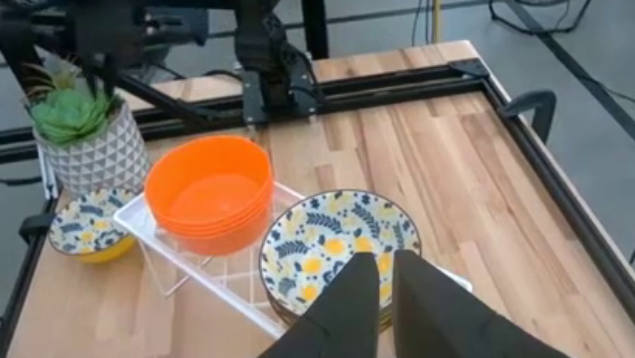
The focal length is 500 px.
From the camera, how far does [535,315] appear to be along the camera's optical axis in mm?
568

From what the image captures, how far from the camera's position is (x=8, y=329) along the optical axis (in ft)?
2.047

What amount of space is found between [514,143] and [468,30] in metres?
2.258

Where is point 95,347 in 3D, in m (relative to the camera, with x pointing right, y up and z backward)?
(-0.260, -0.199, -0.596)

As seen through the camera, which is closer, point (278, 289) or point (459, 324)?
point (459, 324)

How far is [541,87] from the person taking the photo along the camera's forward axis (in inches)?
93.33

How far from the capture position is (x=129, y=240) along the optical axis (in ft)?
2.189

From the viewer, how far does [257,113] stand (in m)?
0.871

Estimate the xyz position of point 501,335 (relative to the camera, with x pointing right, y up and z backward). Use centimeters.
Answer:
(2.5, -2.1, -6.8)

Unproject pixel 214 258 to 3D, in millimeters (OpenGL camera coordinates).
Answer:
(-100, -77, -494)

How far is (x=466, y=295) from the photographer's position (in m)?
0.081

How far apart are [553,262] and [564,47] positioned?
2365 millimetres

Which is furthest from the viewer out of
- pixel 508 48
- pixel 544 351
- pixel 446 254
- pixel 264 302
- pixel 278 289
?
pixel 508 48

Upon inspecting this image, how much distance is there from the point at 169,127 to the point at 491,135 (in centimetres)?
53.8

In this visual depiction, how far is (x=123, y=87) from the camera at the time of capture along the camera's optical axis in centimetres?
80.1

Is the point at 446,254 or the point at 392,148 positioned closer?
the point at 446,254

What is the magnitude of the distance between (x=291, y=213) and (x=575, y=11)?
303.5 cm

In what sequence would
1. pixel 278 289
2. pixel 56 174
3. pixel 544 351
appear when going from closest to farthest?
1. pixel 544 351
2. pixel 278 289
3. pixel 56 174

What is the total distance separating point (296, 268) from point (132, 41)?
287 mm

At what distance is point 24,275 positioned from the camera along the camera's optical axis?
2.255ft

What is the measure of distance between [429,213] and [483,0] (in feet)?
9.070

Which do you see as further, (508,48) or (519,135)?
(508,48)

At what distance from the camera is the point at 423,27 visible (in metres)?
2.781
